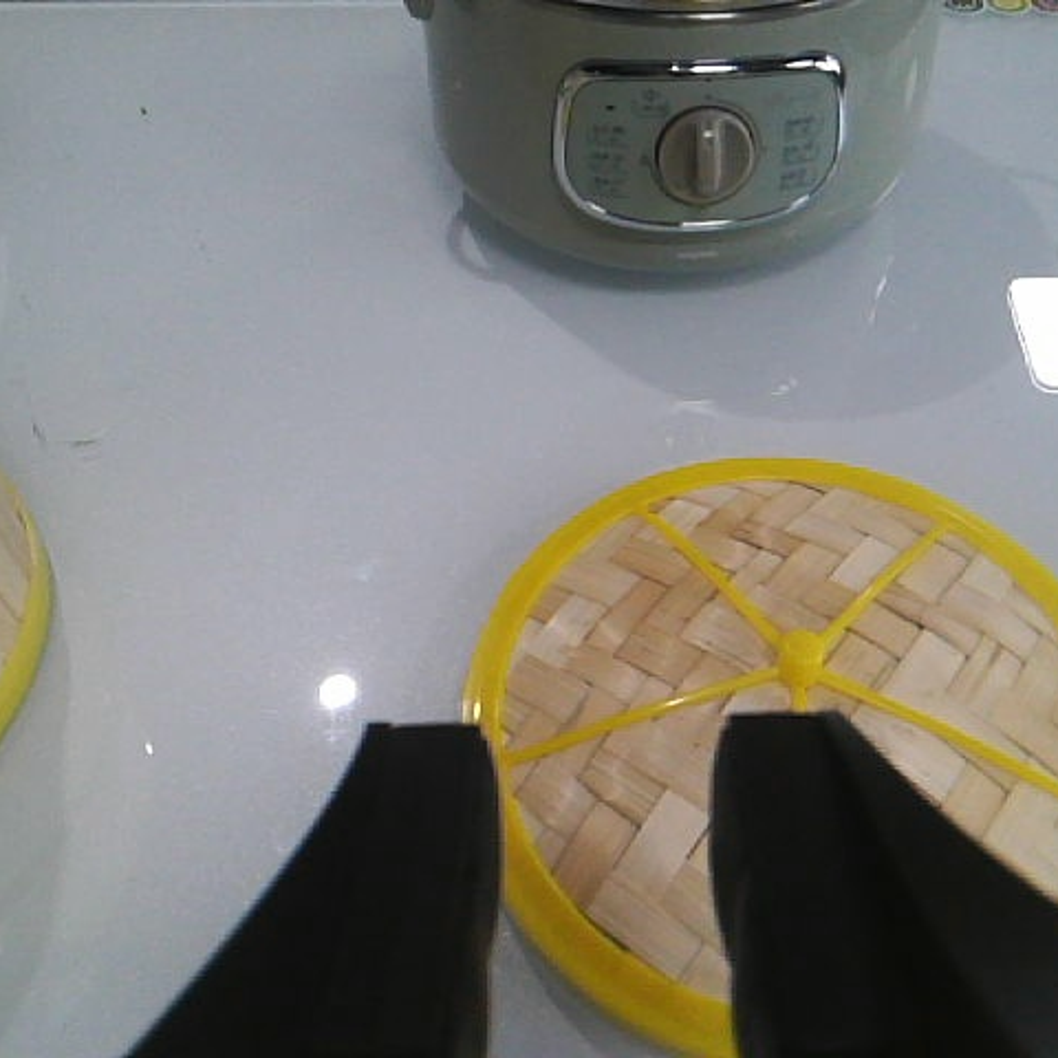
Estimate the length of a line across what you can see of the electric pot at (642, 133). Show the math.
True size ≈ 21.9 cm
Opposite edges: (439, 135), (911, 135)
Apparent size = 911 - 439 = 472 px
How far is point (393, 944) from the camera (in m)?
0.073
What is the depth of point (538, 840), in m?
0.325
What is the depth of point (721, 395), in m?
0.478
